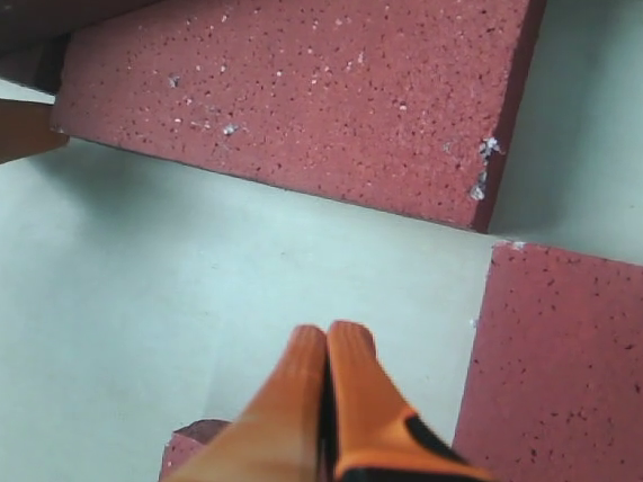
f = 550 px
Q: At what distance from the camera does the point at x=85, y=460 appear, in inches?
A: about 13.7 in
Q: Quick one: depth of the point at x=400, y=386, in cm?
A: about 27.3 cm
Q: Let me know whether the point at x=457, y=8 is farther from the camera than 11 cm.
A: yes
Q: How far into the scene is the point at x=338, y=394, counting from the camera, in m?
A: about 0.090 m
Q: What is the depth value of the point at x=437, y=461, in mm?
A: about 71 mm
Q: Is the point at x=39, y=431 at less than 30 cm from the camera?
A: no
